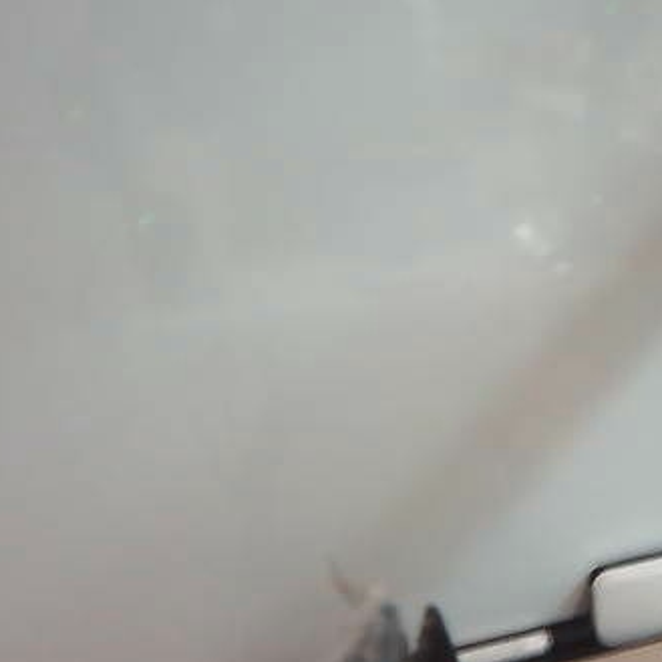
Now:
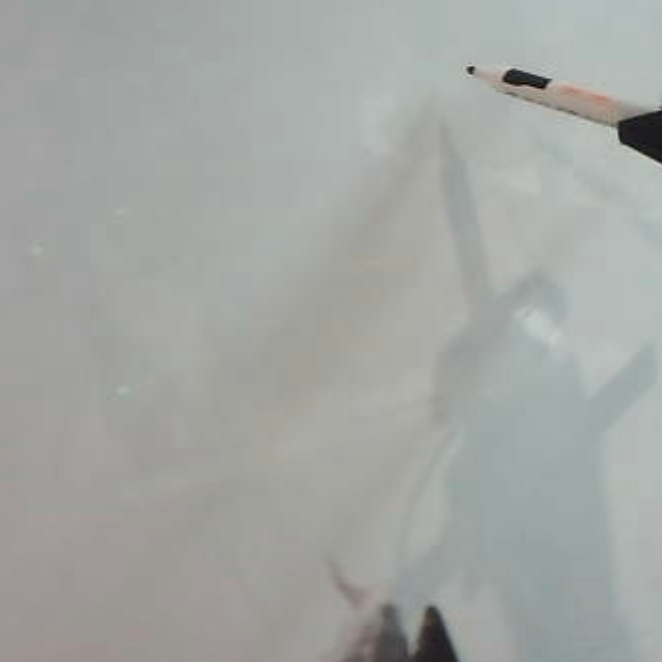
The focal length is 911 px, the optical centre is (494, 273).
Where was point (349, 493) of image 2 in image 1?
[370, 317]
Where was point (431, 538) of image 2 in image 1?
[438, 372]
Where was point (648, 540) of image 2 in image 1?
[635, 412]
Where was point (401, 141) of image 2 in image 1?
out of view
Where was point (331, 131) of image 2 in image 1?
out of view
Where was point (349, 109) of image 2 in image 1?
out of view
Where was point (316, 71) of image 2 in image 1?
out of view
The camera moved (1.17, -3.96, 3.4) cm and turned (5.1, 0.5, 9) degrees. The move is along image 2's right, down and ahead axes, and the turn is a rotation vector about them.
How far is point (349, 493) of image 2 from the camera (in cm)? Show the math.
In image 1: (370, 317)
Lens distortion: small
With the camera's turn undone = (370, 317) rotated by (-5.1, -0.5, -9) degrees = (376, 418)
Disparity in y = 418 - 493 = -75 px
Pixels from centre = 418 - 273 = 145 px
Depth = (focal length * move down - pixels from centre * move ahead) / disparity = (911 * (-3.96) - 145 * 3.4) / (-75) = (-3607.56 - 493) / (-75) = -4100.56 / (-75) = 54.7 cm
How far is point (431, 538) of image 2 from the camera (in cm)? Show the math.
In image 1: (438, 372)
Lens distortion: small
With the camera's turn undone = (438, 372) rotated by (-5.1, -0.5, -9) degrees = (452, 463)
Disparity in y = 463 - 538 = -75 px
Pixels from centre = 463 - 273 = 190 px
Depth = (focal length * move down - pixels from centre * move ahead) / disparity = (911 * (-3.96) - 190 * 3.4) / (-75) = (-3607.56 - 646) / (-75) = -4253.56 / (-75) = 56.7 cm
